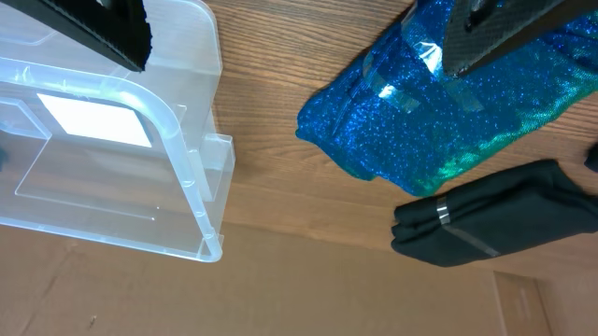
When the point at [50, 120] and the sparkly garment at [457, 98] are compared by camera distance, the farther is the point at [50, 120].
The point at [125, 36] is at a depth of 82 mm.
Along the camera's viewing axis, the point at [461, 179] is 384 mm out.
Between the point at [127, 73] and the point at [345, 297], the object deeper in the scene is the point at [345, 297].
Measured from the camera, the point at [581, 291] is 548 mm away.
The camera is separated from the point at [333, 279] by 570 mm.
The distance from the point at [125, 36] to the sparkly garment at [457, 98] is 213 mm.
